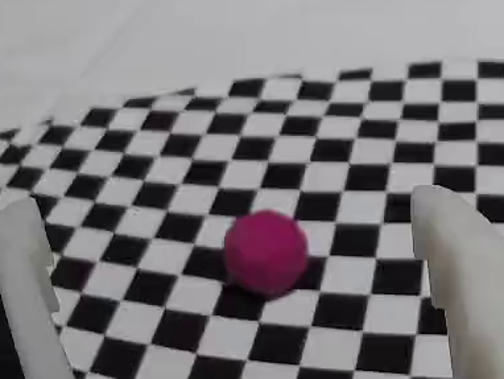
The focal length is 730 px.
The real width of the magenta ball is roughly 3 cm.
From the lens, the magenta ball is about 26 cm away.
